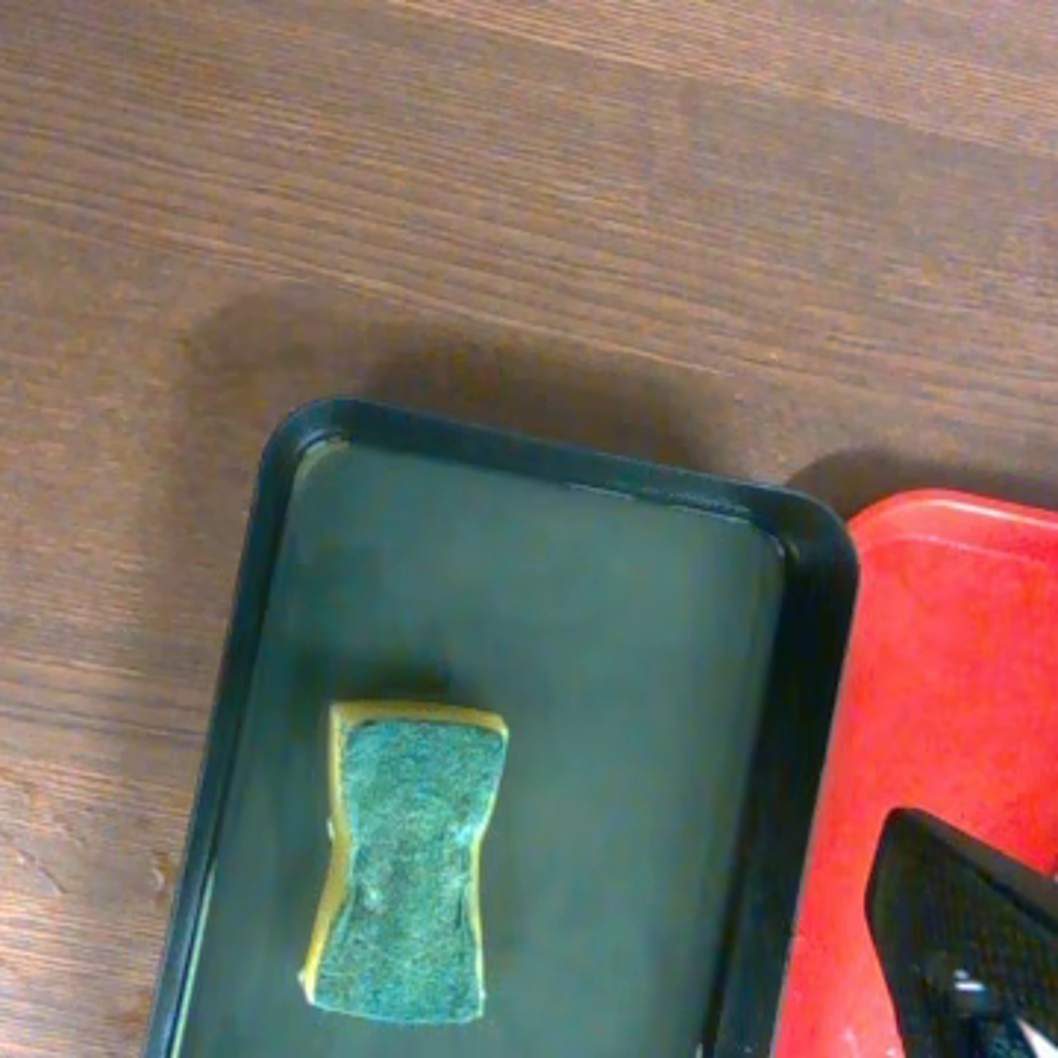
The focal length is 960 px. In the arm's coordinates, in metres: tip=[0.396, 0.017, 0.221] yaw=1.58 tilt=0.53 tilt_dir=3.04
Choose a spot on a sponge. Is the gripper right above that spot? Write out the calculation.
Sponge: at (415, 753)
Going straight down, the gripper lands at: (362, 681)
Gap right in the image: about 0.016 m
Gap up in the image: about -0.020 m
Image right, in the arm's axes = (cos(yaw), sin(yaw)) = (cos(1.58), sin(1.58)) = (-0.009, 1.000)
Image up, in the arm's axes = (-sin(yaw), cos(yaw)) = (-1.000, -0.009)
Move = gap right * image right + gap up * image up = 0.016 * (-0.009, 1.000) + (-0.020) * (-1.000, -0.009) = (0.020, 0.016) m
Goal = tip + move = (0.396, 0.017) + (0.020, 0.016) = (0.416, 0.033) m
Length of the move = sqrt(0.020^2 + 0.016^2) = 0.026 m
Lined up (within 0.02 m)? 0.026 >= 0.02, so no
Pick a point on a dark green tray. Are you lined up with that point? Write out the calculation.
Dark green tray: at (603, 598)
Going straight down, the gripper lands at: (362, 681)
Gap right in the image: about 0.082 m
Gap up in the image: about 0.028 m
Image right, in the arm's axes = (cos(yaw), sin(yaw)) = (cos(1.58), sin(1.58)) = (-0.009, 1.000)
Image up, in the arm's axes = (-sin(yaw), cos(yaw)) = (-1.000, -0.009)
Move = gap right * image right + gap up * image up = 0.082 * (-0.009, 1.000) + 0.028 * (-1.000, -0.009) = (-0.029, 0.082) m
Goal = tip + move = (0.396, 0.017) + (-0.029, 0.082) = (0.367, 0.099) m
Length of the move = sqrt((-0.029)^2 + 0.082^2) = 0.087 m
Lined up (within 0.02 m)? 0.087 >= 0.02, so no
